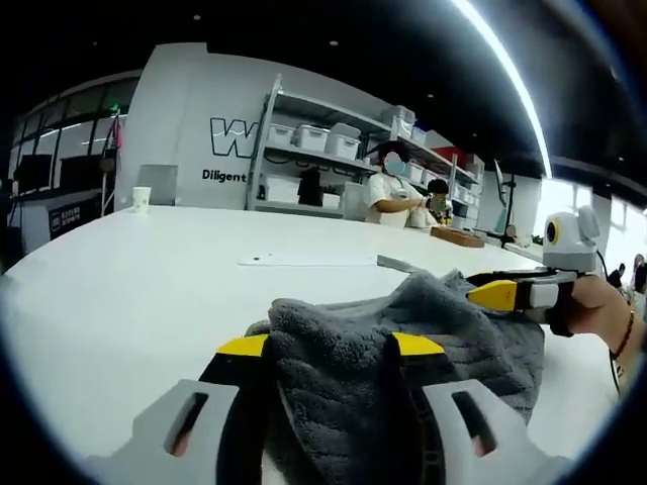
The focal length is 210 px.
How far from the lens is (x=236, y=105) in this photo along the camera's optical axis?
197.1cm

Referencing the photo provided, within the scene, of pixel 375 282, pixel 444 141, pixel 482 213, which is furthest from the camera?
pixel 482 213

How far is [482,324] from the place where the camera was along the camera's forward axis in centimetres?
11.2

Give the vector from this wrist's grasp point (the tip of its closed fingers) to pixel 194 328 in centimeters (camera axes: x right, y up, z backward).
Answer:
(-10.9, -2.3, -2.0)

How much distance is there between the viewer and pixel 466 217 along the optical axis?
3.774 m

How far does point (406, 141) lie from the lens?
2.513 metres

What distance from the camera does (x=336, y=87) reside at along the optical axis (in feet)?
7.942

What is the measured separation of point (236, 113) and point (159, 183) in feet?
3.866

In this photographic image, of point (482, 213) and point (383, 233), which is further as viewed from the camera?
point (482, 213)

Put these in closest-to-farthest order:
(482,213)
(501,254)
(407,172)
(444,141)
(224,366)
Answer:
(224,366) → (501,254) → (407,172) → (444,141) → (482,213)

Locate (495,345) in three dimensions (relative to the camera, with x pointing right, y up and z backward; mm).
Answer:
(111, -68, -96)

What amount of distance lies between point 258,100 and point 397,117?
1760 mm

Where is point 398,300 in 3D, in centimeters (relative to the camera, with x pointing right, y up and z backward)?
(5.4, -4.4, -15.1)

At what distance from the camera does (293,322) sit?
106 millimetres

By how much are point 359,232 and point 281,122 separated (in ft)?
6.846

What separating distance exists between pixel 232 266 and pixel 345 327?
232 millimetres

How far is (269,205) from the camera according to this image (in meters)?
1.950

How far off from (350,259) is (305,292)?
18.6cm

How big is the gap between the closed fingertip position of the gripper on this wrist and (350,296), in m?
0.142

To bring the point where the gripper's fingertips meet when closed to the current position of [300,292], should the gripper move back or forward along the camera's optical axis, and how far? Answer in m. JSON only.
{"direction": "forward", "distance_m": 0.128}

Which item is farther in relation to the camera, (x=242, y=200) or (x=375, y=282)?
(x=242, y=200)

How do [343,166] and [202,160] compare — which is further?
[343,166]

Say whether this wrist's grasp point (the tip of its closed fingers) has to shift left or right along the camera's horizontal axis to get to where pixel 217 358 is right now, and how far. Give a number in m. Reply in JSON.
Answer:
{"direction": "left", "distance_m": 0.046}

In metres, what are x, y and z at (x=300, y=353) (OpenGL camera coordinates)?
(-0.013, -0.054, -0.095)

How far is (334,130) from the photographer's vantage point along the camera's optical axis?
204.7 cm

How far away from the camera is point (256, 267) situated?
11.91 inches

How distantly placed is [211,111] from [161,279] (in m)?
2.529
